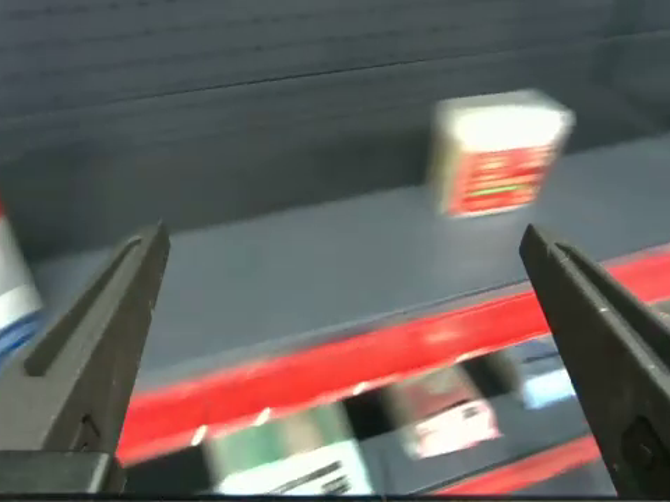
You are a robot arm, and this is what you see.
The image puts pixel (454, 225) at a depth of 0.408m.
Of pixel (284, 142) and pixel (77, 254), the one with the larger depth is pixel (284, 142).
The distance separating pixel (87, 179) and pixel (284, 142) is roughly 0.213m.
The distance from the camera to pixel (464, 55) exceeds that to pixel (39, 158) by 0.094m.
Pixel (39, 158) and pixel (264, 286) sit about 0.316m from each other.
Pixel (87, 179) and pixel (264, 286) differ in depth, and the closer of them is pixel (264, 286).
